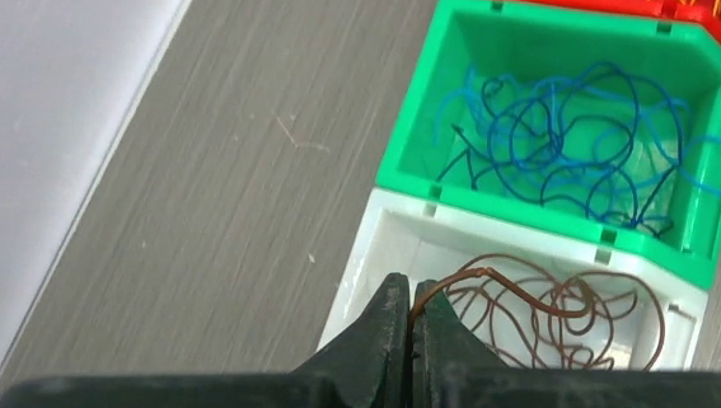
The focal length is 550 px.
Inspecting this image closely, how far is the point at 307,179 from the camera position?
1.338ft

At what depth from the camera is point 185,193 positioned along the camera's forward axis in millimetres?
444

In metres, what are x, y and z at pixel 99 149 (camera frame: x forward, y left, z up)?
(0.488, 0.218, 0.046)

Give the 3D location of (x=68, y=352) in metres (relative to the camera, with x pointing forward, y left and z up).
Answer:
(0.443, 0.224, -0.115)

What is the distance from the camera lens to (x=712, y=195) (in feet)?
0.889

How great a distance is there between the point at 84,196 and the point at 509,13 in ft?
1.232

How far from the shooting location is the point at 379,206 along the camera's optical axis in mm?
295

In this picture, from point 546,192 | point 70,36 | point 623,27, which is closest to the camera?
point 623,27

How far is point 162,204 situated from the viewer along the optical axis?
0.449m

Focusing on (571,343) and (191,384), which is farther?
(571,343)

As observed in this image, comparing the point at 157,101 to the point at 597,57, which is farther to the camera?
the point at 157,101

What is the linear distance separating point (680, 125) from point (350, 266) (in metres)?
0.210

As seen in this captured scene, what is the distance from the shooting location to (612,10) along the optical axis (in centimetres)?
27.8

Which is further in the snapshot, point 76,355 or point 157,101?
point 157,101

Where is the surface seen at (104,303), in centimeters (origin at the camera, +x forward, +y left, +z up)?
(44.3, 19.6, -7.7)

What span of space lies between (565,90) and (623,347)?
0.159 metres

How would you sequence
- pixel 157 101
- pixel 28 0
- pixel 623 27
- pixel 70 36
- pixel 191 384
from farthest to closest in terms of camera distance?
pixel 157 101 → pixel 70 36 → pixel 28 0 → pixel 623 27 → pixel 191 384

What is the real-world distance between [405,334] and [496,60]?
0.275 metres

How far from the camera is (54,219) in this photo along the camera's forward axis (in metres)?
0.478

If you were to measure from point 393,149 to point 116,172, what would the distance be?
281 millimetres

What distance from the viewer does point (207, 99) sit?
1.517 feet

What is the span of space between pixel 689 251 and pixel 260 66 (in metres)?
0.338

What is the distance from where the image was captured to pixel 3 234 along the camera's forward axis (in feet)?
1.485
